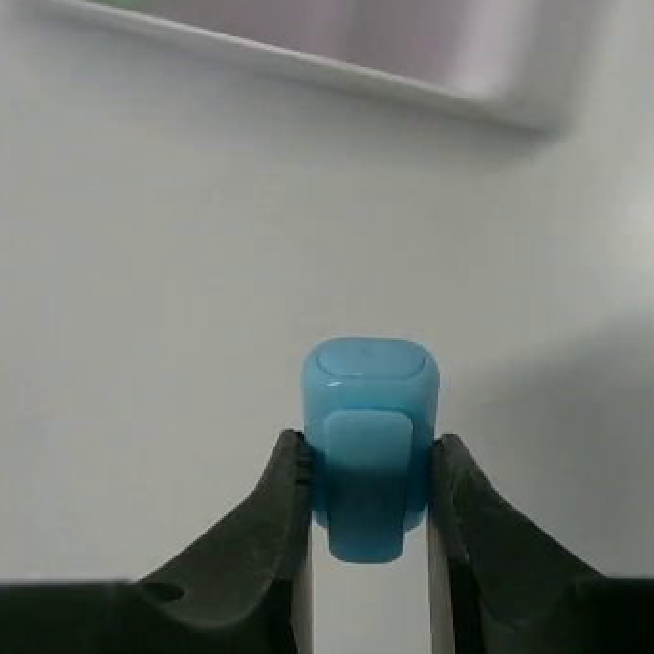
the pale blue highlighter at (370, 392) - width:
0.02 meters
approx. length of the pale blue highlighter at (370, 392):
0.04 meters
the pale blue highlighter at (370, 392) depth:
0.12 meters
